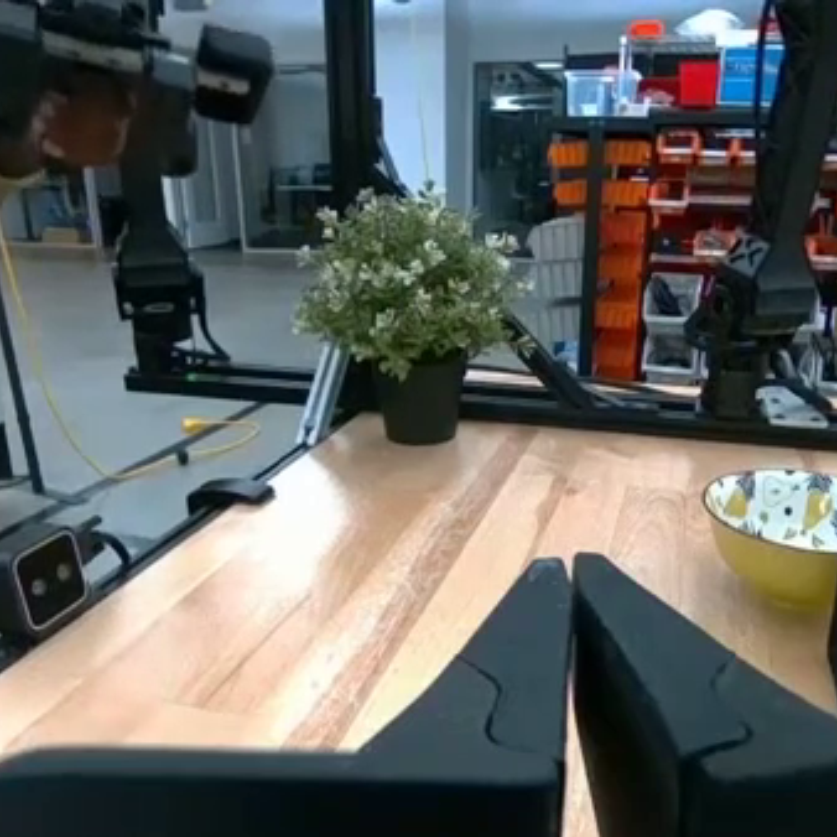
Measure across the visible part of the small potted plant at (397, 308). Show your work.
Physical span ≈ 17.0 cm
Edges: (302, 255), (479, 353)
Span in pixels = √((479 − 302)² + (353 − 255)²) = 202 px
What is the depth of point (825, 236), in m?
2.503
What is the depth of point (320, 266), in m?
0.651
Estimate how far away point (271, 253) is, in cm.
427.3
